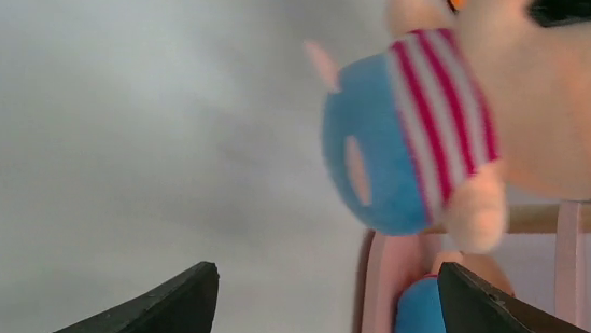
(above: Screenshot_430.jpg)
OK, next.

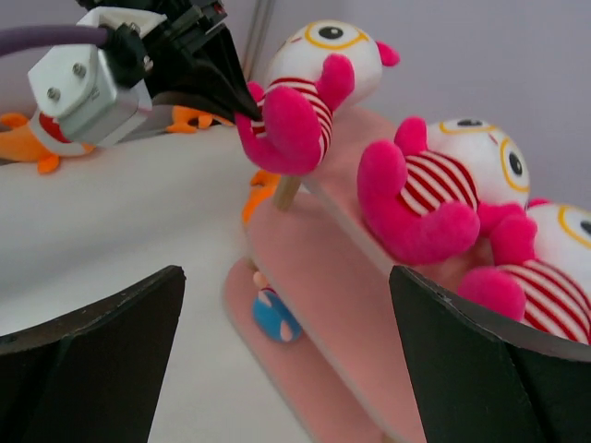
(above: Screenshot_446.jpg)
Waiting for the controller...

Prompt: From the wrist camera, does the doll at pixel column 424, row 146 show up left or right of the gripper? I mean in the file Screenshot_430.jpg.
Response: right

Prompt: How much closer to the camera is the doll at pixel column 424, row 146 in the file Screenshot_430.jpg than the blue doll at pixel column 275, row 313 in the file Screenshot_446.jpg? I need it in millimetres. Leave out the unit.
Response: 358

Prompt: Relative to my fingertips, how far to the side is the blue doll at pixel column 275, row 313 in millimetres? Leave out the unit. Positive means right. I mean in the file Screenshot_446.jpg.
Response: -25

